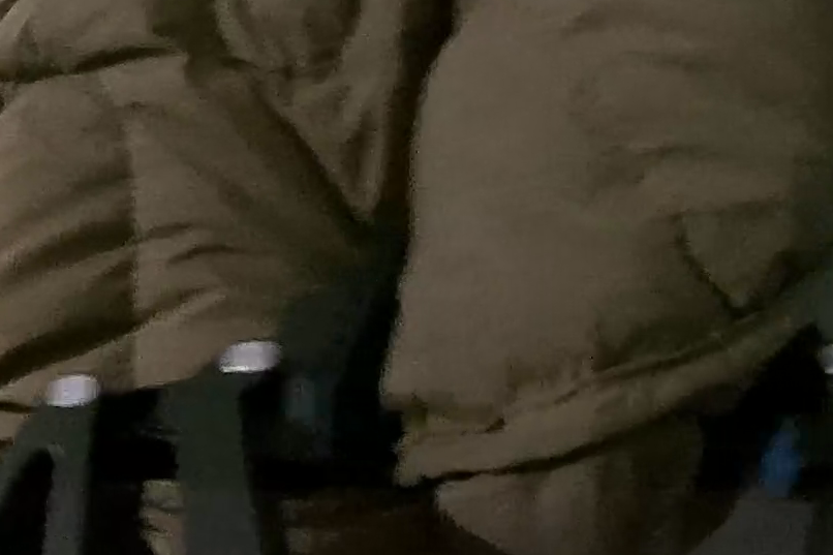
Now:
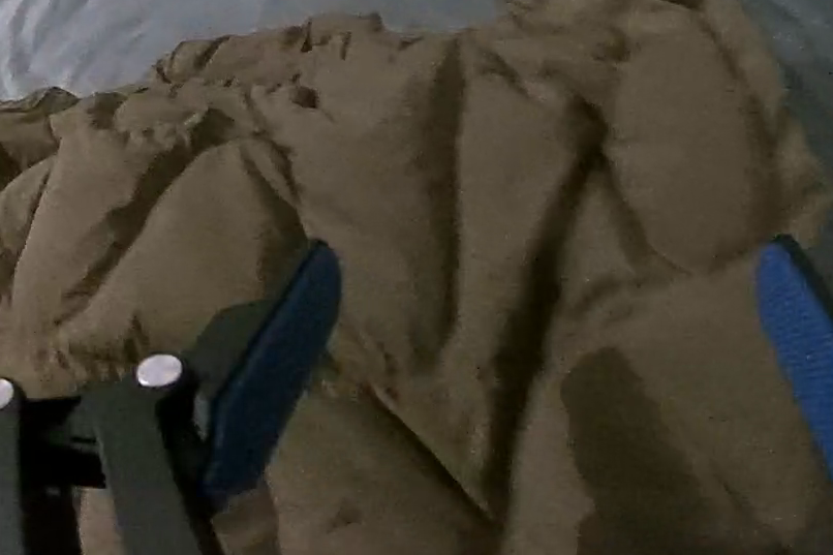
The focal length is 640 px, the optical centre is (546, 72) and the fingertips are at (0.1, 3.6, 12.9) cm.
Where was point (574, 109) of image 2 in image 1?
out of view
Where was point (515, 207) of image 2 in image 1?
out of view
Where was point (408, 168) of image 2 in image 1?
out of view
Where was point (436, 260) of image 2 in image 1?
out of view
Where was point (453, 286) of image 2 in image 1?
out of view
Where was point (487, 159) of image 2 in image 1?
out of view
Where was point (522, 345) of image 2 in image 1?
[430, 17]
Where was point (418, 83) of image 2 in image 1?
out of view
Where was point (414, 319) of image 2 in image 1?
[314, 7]
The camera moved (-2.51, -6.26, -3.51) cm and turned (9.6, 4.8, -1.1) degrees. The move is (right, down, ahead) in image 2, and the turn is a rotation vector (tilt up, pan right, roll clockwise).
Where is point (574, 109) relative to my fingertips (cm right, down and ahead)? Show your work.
Same point in image 1: out of view, so can't triangulate
Depth ≈ 19.2 cm
Right of the camera = (x - centre x) × depth / focal length = (574 - 546) × 19.2 / 640 = 0.8 cm
Down from the camera = (y - centre y) × depth / focal length = (109 - 72) × 19.2 / 640 = 1.1 cm
Offset = (right, down, depth) - fingertips = (0.8, 1.1, 19.2) - (0.1, 3.6, 12.9) = (0.7, -2.5, 6.3) cm
Between the fingers? no
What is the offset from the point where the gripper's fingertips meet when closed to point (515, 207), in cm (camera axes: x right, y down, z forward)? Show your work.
Same point in image 1: out of view, so can't triangulate
Depth ≈ 17.3 cm
Right of the camera = (x - centre x) × depth / focal length = (515 - 546) × 17.3 / 640 = -0.8 cm
Down from the camera = (y - centre y) × depth / focal length = (207 - 72) × 17.3 / 640 = 3.6 cm
Offset = (right, down, depth) - fingertips = (-0.8, 3.6, 17.3) - (0.1, 3.6, 12.9) = (-0.9, 0.0, 4.4) cm
Between the fingers? no
